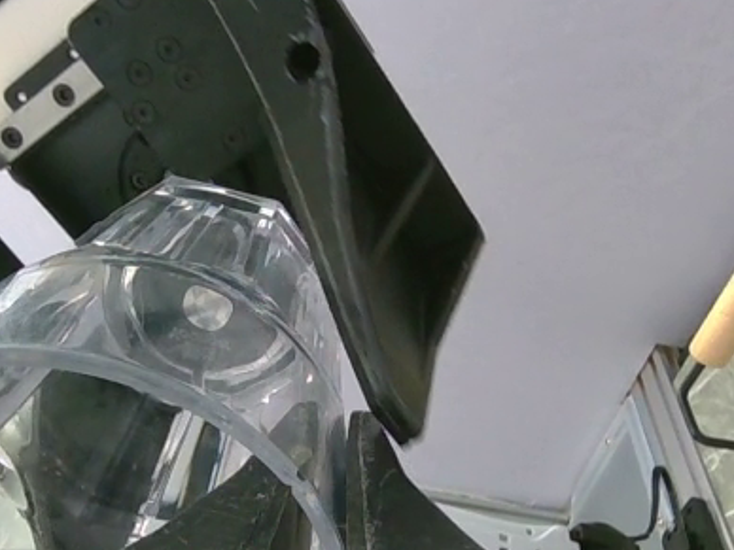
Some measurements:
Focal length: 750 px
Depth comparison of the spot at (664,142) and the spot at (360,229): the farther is the spot at (664,142).
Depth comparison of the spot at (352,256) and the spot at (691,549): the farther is the spot at (691,549).
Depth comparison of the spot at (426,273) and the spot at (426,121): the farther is the spot at (426,121).
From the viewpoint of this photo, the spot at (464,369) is 85.5 cm away.
